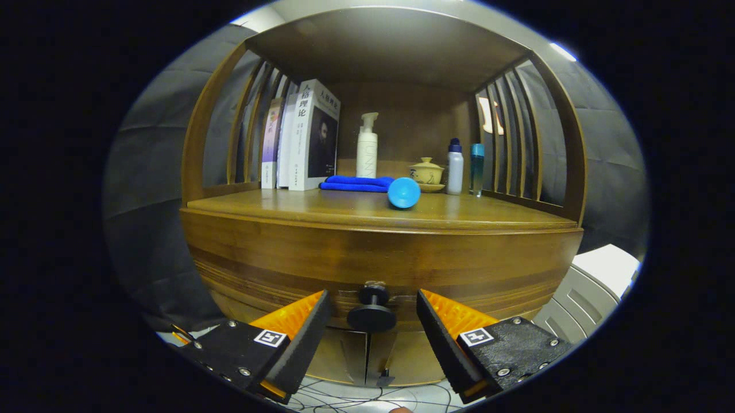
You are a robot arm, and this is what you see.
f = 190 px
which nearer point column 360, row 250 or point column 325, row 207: Point column 360, row 250
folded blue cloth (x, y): column 355, row 183
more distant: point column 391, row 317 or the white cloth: Not in view
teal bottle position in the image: column 477, row 168
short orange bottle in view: No
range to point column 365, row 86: 42.4 centimetres
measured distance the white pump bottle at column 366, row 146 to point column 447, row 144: 23.5 centimetres
